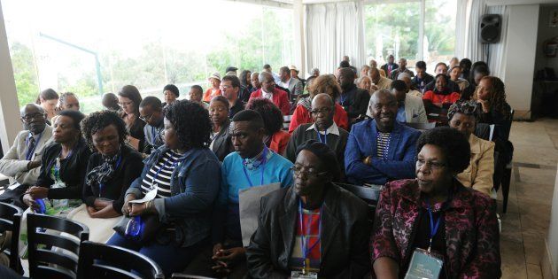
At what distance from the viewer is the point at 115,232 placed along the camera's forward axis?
224 centimetres

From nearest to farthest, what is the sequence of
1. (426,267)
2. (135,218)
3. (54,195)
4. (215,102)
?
(426,267) → (135,218) → (54,195) → (215,102)

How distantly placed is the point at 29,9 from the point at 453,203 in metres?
5.47

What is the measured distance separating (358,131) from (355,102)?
7.06 ft

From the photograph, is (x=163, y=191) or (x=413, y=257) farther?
(x=163, y=191)

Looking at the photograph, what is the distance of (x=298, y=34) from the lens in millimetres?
11250

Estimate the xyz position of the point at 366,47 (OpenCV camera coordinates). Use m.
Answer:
(2.45, -2.59, 10.98)

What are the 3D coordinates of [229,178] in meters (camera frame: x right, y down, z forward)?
(-0.28, 0.22, 2.24)

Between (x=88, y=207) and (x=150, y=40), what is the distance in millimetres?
4802

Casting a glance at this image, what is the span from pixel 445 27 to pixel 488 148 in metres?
8.43

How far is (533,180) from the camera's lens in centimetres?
475

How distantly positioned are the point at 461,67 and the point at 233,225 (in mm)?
6348

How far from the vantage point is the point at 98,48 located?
19.0 ft

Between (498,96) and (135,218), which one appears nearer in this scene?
(135,218)

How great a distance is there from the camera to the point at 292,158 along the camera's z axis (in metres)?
2.96

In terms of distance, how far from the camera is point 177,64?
735cm

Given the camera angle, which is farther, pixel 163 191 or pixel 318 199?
pixel 163 191

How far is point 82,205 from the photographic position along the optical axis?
100 inches

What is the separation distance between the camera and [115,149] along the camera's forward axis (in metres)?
2.51

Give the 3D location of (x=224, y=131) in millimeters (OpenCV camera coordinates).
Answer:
(-445, -65, 3197)

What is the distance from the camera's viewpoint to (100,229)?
2254 mm

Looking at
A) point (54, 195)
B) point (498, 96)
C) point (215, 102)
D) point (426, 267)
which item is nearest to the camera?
point (426, 267)

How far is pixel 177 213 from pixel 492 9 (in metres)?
9.75
